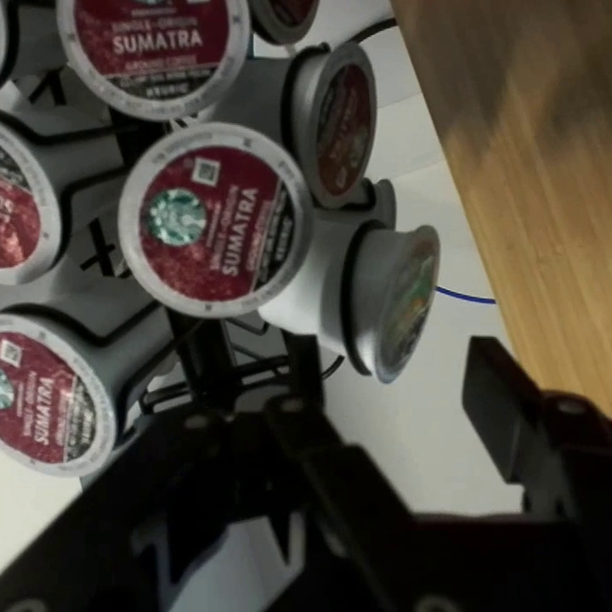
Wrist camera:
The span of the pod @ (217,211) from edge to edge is 5.0 centimeters.
